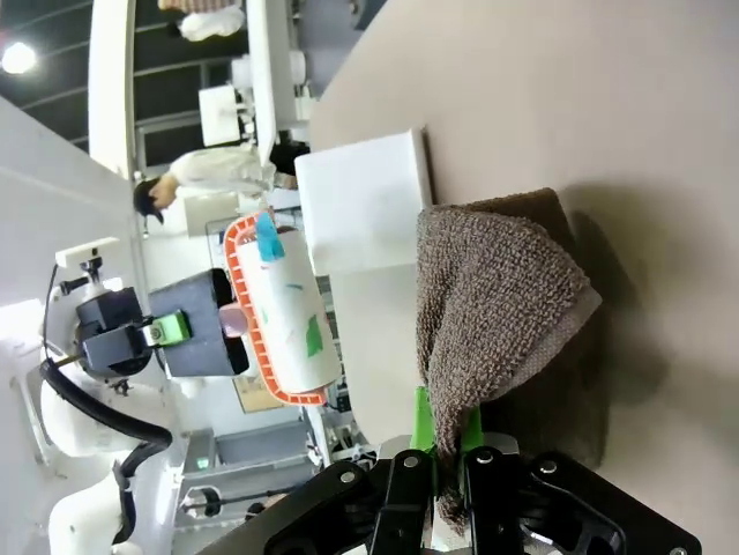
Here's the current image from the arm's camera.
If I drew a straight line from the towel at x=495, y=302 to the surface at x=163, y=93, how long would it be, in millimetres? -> Roughly 6201 millimetres
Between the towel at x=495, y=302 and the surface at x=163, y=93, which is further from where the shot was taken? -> The surface at x=163, y=93
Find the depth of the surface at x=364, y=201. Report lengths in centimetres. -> Roughly 32.8 centimetres
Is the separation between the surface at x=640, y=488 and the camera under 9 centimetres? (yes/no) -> No
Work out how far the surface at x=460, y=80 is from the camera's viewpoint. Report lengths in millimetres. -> Roughly 253 millimetres
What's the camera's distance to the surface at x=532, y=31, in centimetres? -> Roughly 17.7 centimetres
